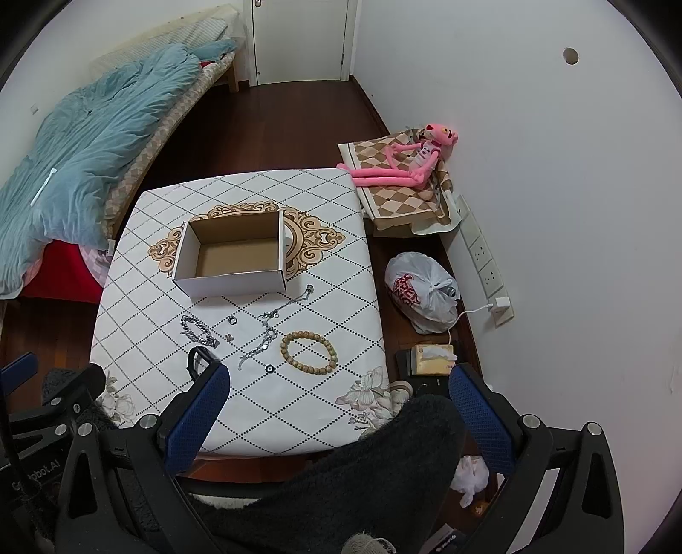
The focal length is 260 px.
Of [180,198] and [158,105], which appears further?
[158,105]

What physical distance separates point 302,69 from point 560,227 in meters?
2.46

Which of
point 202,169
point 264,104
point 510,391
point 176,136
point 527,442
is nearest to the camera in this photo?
point 527,442

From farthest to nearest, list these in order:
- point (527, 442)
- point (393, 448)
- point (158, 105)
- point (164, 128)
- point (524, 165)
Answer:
1. point (164, 128)
2. point (158, 105)
3. point (524, 165)
4. point (393, 448)
5. point (527, 442)

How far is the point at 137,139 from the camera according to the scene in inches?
22.40

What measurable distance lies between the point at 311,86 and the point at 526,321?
7.841 feet

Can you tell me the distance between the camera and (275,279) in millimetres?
390

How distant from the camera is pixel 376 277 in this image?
0.95m

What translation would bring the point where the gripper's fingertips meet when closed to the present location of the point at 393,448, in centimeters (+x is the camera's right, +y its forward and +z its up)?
(7.5, 18.2, -18.3)

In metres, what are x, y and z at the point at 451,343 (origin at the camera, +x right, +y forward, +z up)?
(0.390, 0.844, -0.188)

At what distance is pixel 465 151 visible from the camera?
70.1 cm

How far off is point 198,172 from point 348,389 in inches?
55.26

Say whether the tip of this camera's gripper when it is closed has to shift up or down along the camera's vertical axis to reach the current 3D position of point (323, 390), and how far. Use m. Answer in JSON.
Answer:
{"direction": "down", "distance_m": 0.111}

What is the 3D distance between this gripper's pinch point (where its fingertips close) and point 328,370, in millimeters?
260

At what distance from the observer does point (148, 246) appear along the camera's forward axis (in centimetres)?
45.6

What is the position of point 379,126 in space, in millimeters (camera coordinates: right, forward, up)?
(257, 1438, 1041)

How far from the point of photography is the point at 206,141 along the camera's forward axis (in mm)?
1354

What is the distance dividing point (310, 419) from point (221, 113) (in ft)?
7.05

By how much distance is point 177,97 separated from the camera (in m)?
0.78

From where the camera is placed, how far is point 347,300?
433mm

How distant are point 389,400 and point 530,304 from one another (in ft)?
1.49

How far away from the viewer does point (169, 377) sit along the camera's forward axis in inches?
13.68

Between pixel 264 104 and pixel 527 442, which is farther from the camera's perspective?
pixel 264 104

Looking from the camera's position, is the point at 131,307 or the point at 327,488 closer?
the point at 327,488

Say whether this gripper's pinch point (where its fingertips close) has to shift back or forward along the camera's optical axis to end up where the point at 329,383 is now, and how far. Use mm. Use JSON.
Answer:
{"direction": "forward", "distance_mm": 242}

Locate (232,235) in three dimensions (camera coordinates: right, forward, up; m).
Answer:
(-0.199, 0.458, 0.101)

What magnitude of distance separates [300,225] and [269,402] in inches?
12.84
